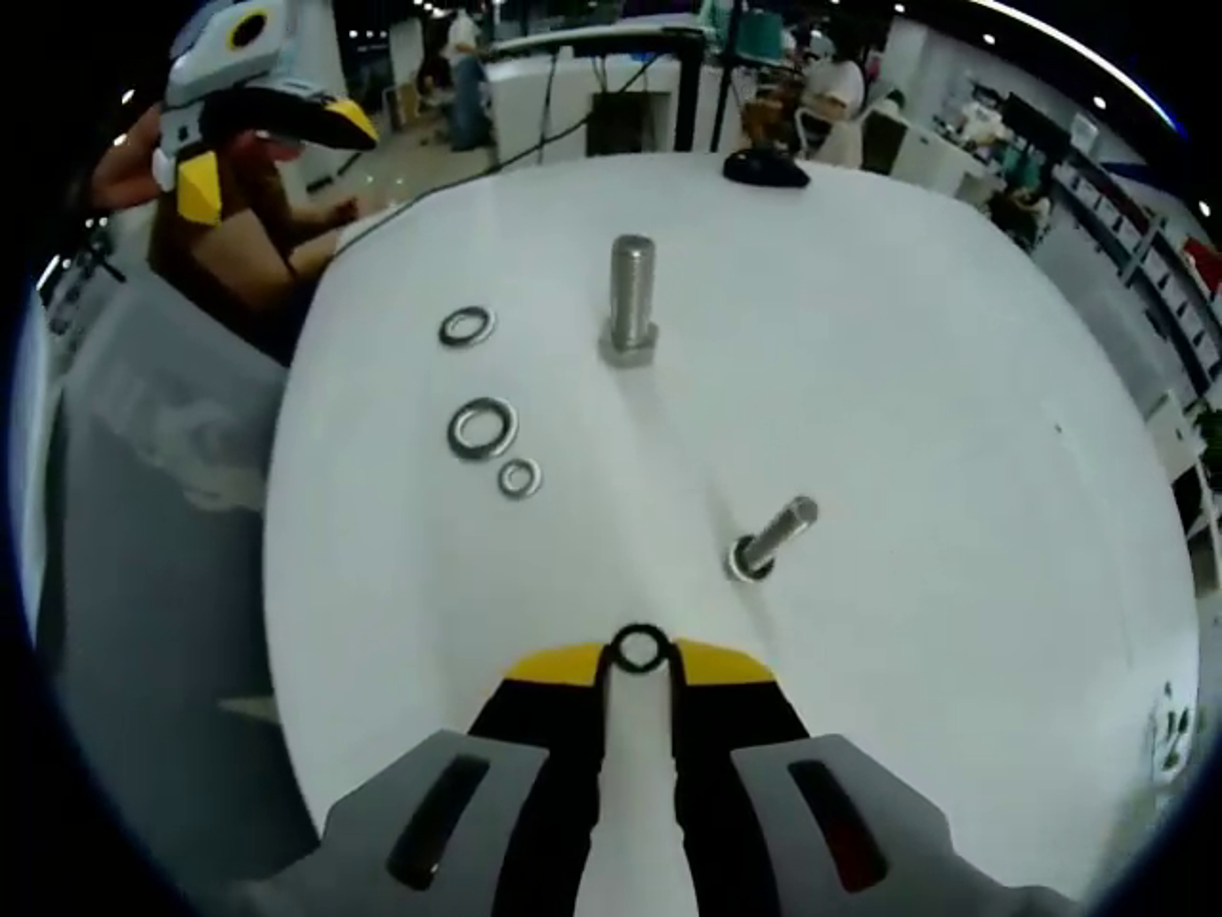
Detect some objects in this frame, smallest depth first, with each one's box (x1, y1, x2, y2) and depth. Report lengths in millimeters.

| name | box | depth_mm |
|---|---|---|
| silver metal bolt | [727, 495, 817, 581] | 146 |
| silver metal washer | [498, 458, 542, 501] | 178 |
| silver metal washer | [447, 397, 517, 462] | 192 |
| silver metal bolt | [600, 235, 659, 367] | 196 |
| silver metal washer | [439, 306, 496, 350] | 218 |
| black computer mouse | [724, 147, 810, 187] | 328 |

